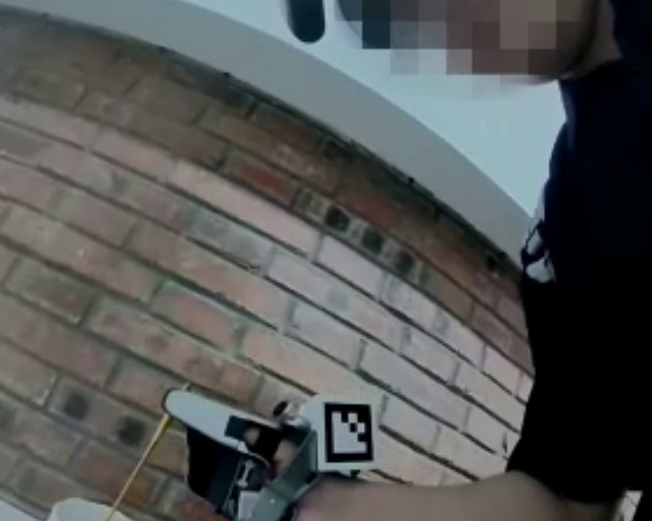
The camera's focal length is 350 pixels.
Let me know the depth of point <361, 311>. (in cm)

approximately 53.9 cm

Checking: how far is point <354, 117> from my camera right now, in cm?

approximately 53.5 cm

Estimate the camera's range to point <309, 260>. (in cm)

approximately 52.6 cm

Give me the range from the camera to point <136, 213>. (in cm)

approximately 43.9 cm

